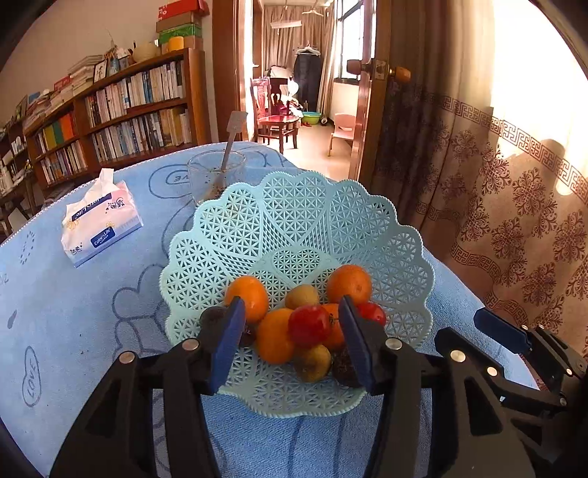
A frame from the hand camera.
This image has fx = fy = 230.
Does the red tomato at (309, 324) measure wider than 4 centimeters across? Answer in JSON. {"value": false}
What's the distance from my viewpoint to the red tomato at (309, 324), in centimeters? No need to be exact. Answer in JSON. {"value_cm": 13}
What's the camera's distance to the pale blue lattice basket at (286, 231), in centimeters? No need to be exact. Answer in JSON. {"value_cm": 24}
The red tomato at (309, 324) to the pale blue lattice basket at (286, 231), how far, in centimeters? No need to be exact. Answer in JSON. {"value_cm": 13}
